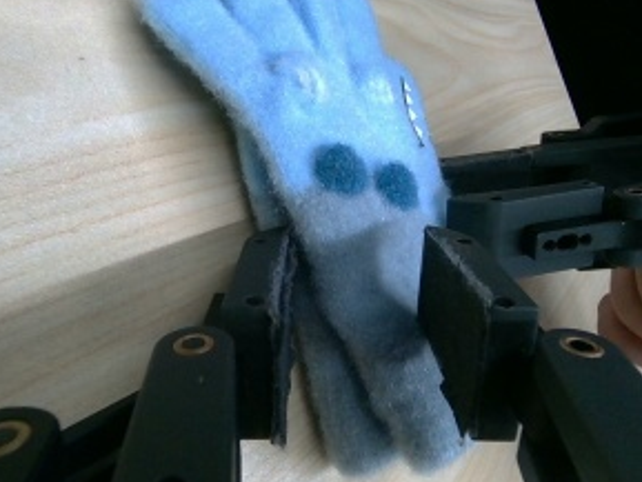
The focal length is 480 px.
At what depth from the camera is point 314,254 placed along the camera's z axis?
0.302 feet

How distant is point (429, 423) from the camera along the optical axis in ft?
0.311

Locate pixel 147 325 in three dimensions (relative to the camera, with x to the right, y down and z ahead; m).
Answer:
(-0.032, 0.016, 0.089)

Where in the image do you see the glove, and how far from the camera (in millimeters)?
(334, 172), 95 millimeters

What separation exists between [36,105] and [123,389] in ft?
0.171

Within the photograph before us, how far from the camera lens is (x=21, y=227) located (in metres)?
0.077

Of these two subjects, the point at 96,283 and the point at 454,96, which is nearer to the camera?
the point at 96,283

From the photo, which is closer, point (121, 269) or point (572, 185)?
point (121, 269)

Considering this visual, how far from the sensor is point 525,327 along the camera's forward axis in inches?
2.65

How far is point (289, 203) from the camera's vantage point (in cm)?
9.3

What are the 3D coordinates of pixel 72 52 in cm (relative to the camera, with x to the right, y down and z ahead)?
(-4.7, -3.6, 9.0)

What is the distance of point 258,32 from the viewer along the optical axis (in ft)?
0.332

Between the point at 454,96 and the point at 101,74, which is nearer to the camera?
the point at 101,74

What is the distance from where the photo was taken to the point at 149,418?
2.04 inches

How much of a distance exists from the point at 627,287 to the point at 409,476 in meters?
0.108

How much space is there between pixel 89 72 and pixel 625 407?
0.102 metres

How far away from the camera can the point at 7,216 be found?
0.076 m

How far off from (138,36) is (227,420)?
86 mm
